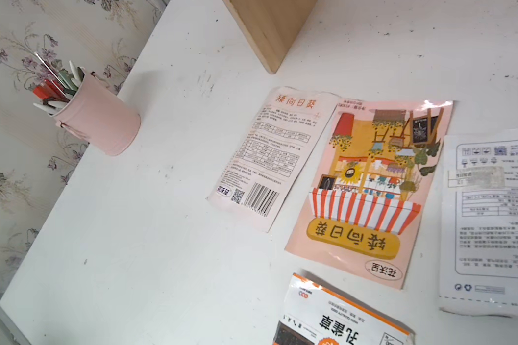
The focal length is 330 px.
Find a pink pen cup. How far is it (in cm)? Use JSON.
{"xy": [97, 118], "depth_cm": 54.2}
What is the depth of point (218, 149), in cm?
46.2
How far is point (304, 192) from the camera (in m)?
0.356
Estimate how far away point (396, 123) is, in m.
0.331
